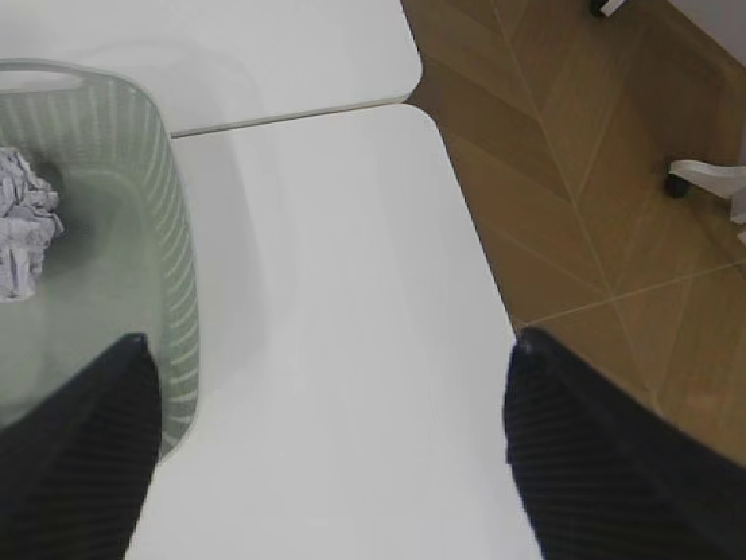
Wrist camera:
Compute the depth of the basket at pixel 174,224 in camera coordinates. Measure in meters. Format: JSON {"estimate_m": 0.376}
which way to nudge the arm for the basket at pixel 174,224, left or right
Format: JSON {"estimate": "left"}
